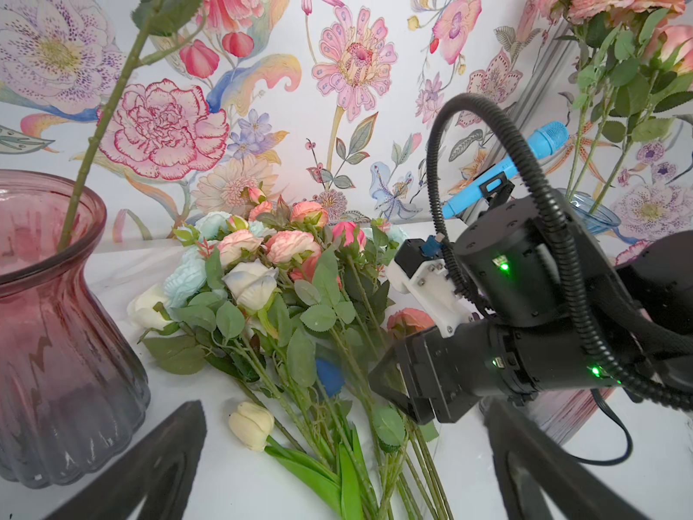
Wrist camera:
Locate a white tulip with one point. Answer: (251, 426)
